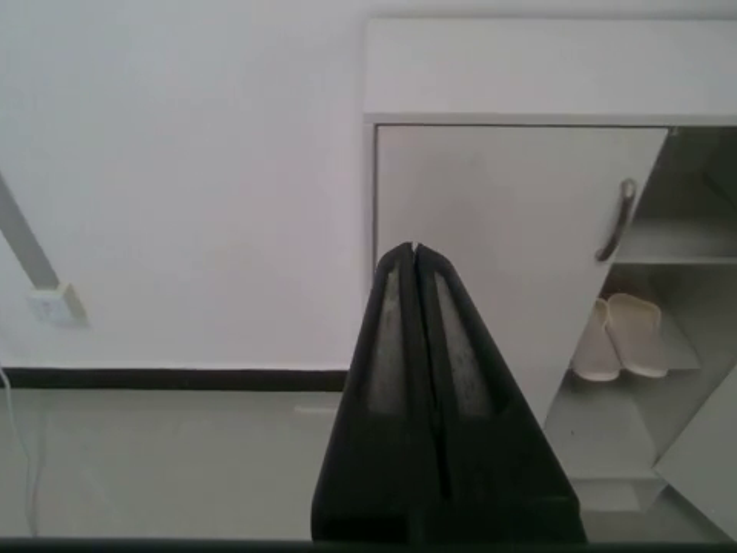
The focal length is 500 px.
What's the camera's distance to the spot at pixel (83, 92)? -> The z-distance from the camera to the spot at pixel (83, 92) is 0.652m.
Camera distance of the spot at pixel (201, 484)? -> The distance between the lens and the spot at pixel (201, 484) is 0.934m.
Estimate the distance between the camera and the spot at pixel (269, 274). -> From where the picture was taken, the spot at pixel (269, 274) is about 0.854m away.
From where this photo was taken, how far away is the spot at pixel (619, 91)? -> From where the picture was taken, the spot at pixel (619, 91) is about 0.415m away.
Taking depth into account, what's the distance between the spot at pixel (117, 384) and the spot at pixel (353, 43)? -> The direct distance between the spot at pixel (117, 384) and the spot at pixel (353, 43) works out to 0.847m.
